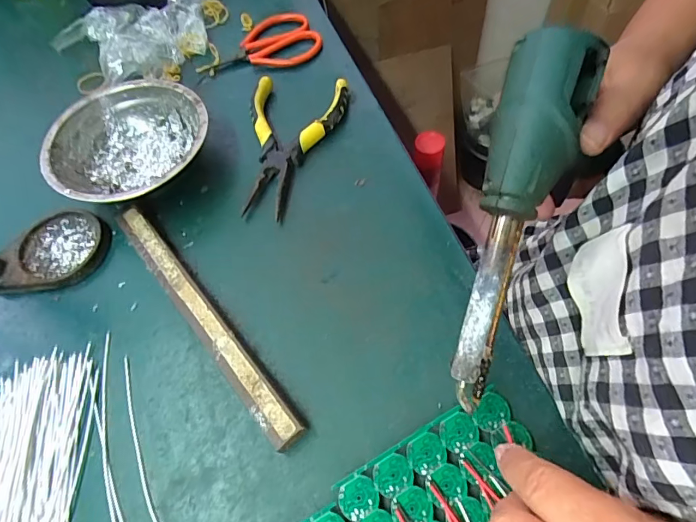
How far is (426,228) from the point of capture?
0.328 metres

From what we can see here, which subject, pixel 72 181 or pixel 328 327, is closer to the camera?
pixel 328 327

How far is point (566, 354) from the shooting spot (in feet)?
0.801

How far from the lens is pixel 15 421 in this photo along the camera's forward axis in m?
0.272

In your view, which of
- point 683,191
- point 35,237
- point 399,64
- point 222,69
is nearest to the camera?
point 683,191

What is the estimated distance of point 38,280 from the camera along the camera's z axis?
319 millimetres

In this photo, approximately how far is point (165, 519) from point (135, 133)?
1.005 feet

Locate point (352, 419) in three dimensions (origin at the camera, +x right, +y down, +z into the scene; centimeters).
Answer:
(0.2, 9.6, 26.3)

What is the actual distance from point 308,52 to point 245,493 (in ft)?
1.251

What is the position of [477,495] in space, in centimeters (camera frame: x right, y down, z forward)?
(6.9, 12.6, 23.3)

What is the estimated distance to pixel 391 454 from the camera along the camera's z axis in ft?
0.804

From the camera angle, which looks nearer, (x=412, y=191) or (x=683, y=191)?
(x=683, y=191)

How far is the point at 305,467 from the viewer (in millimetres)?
253

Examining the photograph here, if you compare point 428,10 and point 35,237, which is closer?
point 35,237

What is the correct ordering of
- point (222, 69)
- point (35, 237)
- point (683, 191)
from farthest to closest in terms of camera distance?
point (222, 69) > point (35, 237) > point (683, 191)

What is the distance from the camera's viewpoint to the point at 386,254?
1.060ft

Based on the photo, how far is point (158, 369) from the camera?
0.289 meters

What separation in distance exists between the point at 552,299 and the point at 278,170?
0.739ft

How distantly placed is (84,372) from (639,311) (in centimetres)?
31.9

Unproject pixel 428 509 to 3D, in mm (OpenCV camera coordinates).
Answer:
(43, 132, 231)

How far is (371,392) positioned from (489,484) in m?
0.081

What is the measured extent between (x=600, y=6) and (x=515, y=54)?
2.705 feet

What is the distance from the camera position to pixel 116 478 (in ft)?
0.841
